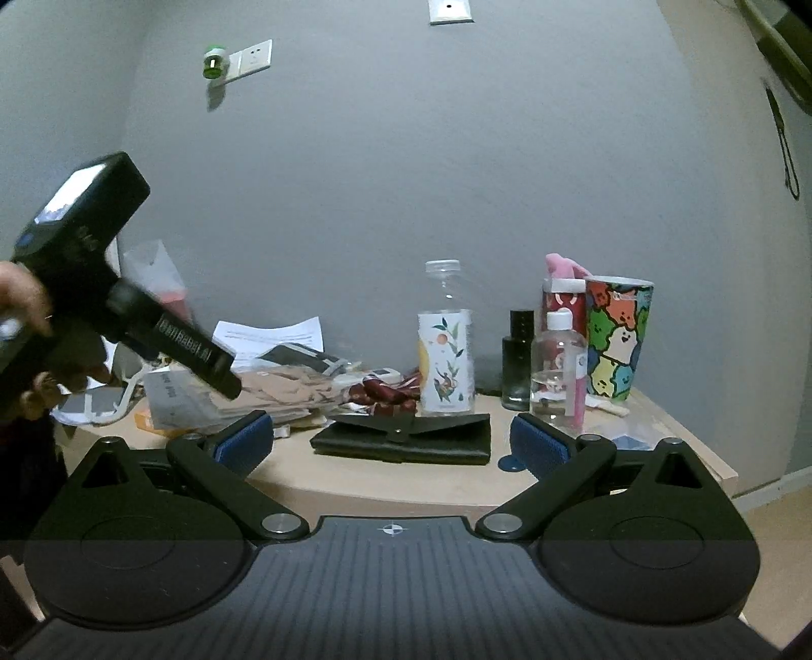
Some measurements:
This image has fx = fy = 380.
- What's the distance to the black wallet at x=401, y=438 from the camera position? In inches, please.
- It's 12.6 in away.
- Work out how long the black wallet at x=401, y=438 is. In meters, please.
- It's about 0.162 m long.
